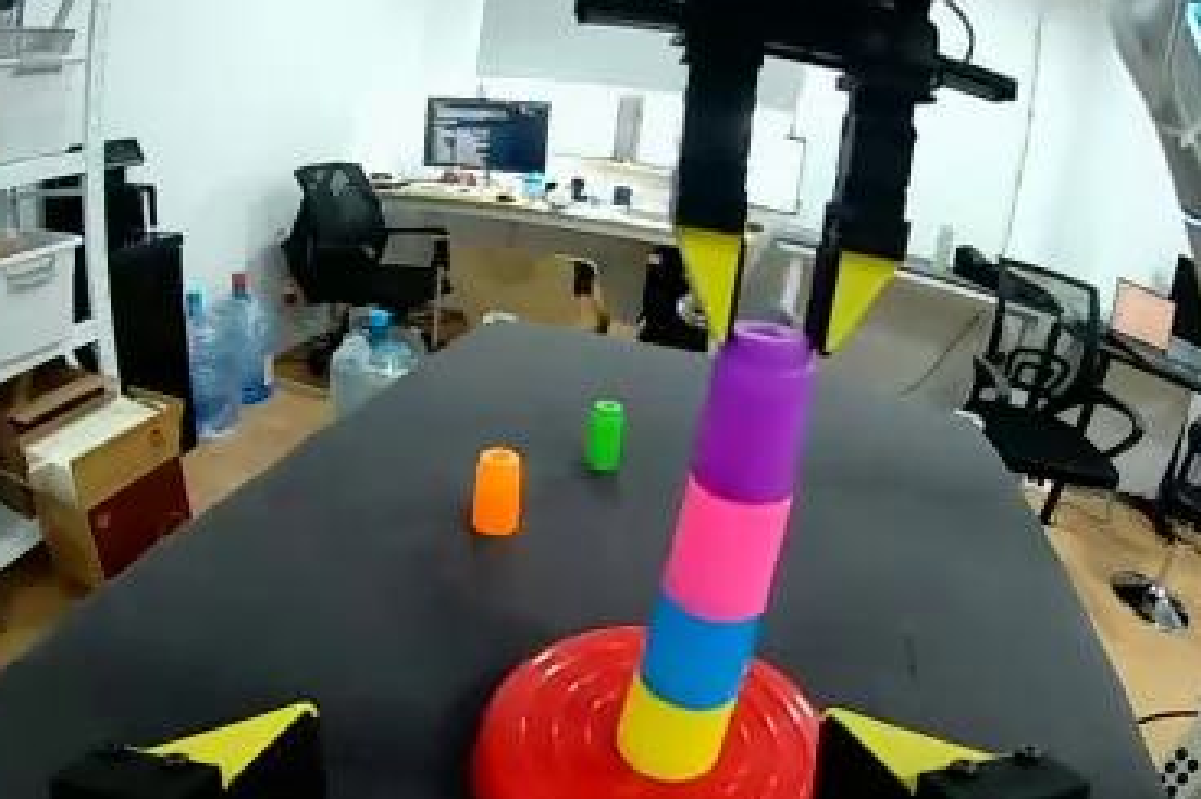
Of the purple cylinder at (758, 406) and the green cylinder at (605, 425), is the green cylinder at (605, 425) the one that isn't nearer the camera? yes
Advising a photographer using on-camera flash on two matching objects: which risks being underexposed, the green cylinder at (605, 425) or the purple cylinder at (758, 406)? the green cylinder
